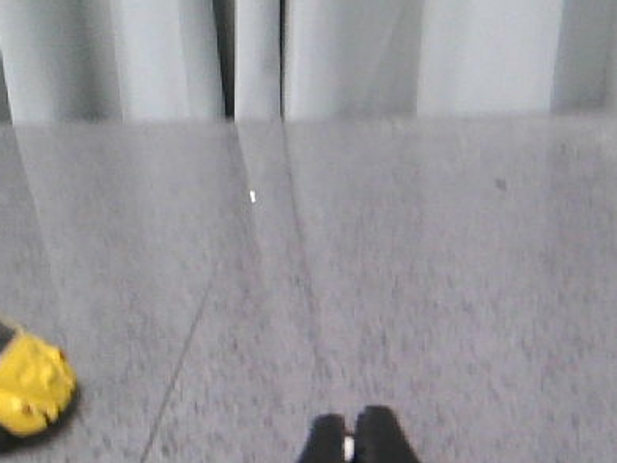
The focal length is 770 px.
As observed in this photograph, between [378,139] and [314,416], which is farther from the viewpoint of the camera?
[378,139]

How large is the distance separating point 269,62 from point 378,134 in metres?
0.12

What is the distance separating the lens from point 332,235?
44.0cm

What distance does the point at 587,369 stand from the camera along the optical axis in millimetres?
299

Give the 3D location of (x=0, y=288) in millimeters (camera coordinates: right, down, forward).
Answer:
(-152, 29, 395)

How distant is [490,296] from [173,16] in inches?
16.12

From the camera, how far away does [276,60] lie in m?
0.68

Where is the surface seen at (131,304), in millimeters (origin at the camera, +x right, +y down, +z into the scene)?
(-83, 35, 371)

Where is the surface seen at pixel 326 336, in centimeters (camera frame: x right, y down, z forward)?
(0.8, 4.5, 33.5)

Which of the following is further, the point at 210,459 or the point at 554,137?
the point at 554,137

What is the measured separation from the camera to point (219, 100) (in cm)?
69.6

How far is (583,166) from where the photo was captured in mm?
541

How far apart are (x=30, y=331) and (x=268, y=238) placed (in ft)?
0.46

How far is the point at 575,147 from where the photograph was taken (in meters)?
0.58

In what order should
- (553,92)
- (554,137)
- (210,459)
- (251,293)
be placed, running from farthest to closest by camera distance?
(553,92), (554,137), (251,293), (210,459)

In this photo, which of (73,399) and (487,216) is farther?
(487,216)

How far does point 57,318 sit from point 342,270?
13.8cm

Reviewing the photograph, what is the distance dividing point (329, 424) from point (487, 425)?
0.18 meters

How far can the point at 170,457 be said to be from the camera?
10.40 inches

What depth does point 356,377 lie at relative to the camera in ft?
0.99

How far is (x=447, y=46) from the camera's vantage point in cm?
69.0

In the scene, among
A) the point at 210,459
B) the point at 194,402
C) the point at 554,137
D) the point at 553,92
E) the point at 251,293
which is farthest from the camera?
the point at 553,92

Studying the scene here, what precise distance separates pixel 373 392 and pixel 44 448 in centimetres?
11.8
